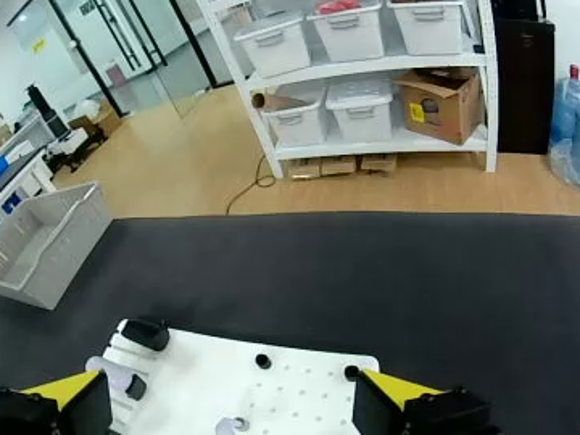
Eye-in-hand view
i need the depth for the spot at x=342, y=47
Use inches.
50.5
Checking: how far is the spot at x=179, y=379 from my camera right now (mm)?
288
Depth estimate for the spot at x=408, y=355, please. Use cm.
25.7
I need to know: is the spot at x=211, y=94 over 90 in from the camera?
Yep
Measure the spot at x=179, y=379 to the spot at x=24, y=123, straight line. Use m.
4.328
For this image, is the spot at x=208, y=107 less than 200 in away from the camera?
Yep
